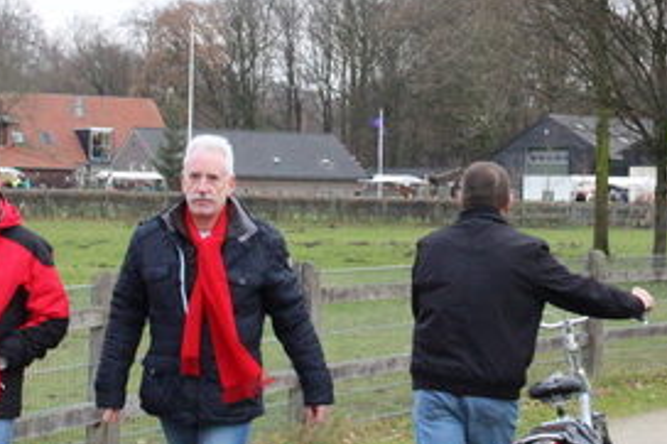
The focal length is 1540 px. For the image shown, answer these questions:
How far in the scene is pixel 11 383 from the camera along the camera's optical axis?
6.29m

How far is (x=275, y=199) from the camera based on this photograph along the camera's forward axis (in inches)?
2285

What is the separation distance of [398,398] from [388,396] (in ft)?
0.64

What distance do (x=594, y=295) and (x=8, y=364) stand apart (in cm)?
242

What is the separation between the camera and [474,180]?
6714 mm

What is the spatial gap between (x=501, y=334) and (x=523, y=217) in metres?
52.3

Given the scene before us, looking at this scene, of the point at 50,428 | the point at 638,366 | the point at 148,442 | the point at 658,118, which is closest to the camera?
the point at 50,428

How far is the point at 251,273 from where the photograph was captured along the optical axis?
6301 millimetres

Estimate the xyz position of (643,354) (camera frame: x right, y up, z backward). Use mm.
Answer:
(3387, -1448, -16670)

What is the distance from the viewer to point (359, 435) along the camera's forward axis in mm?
11576

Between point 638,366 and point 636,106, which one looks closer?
point 638,366

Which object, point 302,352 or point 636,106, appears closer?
point 302,352

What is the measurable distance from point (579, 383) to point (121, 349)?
1.96 meters

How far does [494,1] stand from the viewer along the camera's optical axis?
92.1 ft

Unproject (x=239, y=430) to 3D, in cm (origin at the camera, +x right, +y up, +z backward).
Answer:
(-38, -84, -626)

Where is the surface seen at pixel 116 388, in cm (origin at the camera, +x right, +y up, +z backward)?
(-90, -69, -652)

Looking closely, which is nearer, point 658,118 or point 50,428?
point 50,428

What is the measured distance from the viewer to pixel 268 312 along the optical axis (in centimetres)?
646

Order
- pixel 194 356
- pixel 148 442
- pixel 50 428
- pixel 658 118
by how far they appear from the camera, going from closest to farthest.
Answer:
pixel 194 356
pixel 50 428
pixel 148 442
pixel 658 118

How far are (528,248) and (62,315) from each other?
1971 mm

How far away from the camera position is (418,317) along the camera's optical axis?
267 inches

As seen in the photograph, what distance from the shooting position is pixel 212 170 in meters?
6.19

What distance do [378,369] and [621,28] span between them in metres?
17.6
